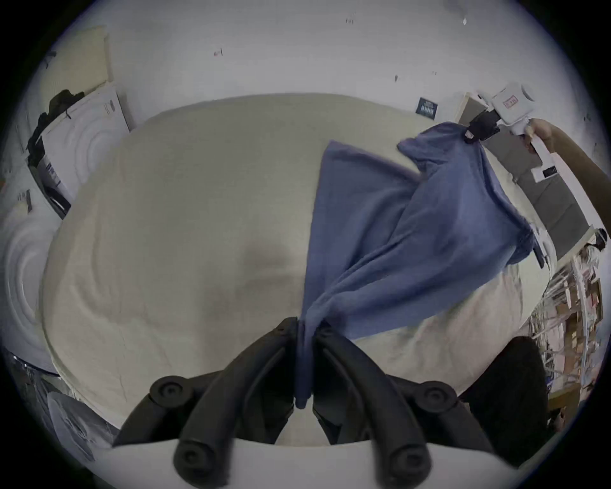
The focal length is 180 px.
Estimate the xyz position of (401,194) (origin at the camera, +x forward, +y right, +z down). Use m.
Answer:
(0.256, 0.154, -0.081)

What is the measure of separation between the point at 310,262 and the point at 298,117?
0.452 metres

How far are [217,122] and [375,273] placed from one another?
0.565 m

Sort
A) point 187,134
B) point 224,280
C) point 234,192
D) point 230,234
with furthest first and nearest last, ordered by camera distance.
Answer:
1. point 187,134
2. point 234,192
3. point 230,234
4. point 224,280

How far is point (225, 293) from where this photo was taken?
171 mm

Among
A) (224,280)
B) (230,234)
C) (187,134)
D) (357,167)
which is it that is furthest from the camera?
(187,134)

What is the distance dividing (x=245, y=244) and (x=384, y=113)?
0.819m

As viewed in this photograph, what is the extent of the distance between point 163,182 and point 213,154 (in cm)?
11.3

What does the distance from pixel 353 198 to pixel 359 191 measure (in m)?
0.021

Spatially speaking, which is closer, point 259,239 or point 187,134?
point 259,239

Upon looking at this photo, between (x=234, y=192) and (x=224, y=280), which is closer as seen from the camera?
(x=224, y=280)

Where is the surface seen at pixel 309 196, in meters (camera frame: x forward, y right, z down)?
(0.251, 0.005, -0.070)

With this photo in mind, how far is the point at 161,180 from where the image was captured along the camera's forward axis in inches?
10.07

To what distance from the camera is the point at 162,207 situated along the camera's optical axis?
222mm

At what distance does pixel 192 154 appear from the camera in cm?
30.2

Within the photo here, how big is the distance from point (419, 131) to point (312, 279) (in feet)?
2.457

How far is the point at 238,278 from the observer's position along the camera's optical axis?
0.595 ft

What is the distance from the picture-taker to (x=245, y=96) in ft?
2.274

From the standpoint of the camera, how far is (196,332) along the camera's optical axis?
14.6 centimetres

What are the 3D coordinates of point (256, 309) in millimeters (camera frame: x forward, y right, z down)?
(167, -48, 64)

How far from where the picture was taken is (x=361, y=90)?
2.445ft

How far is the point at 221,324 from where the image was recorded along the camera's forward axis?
0.155 meters

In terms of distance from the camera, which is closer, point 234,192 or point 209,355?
point 209,355
